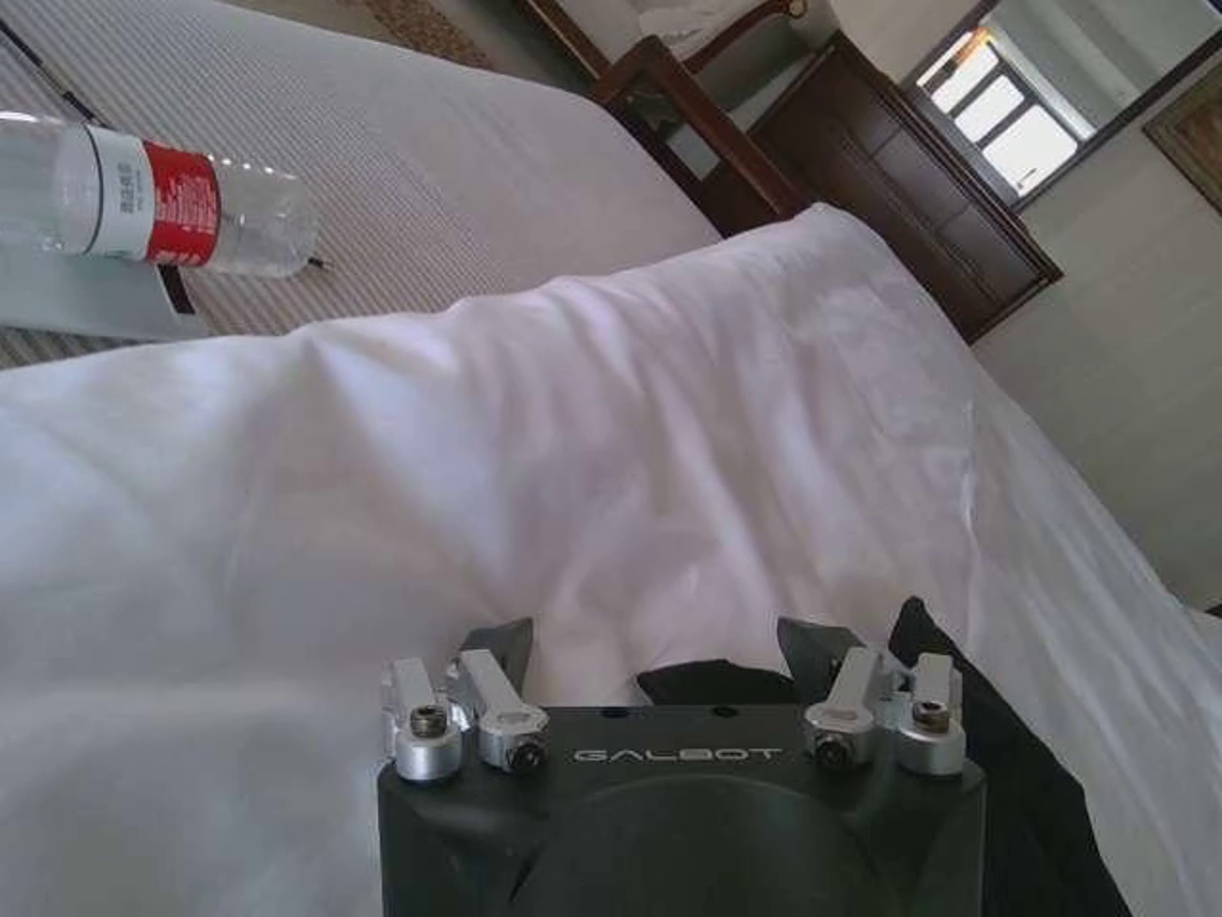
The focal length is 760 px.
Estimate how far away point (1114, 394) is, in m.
3.049
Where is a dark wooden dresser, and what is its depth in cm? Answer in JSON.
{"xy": [850, 142], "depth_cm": 271.7}
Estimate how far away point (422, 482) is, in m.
0.217
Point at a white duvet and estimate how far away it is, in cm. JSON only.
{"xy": [669, 457], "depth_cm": 32.4}
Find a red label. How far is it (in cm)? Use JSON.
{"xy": [184, 180], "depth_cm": 39.0}
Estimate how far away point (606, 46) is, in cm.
265.9
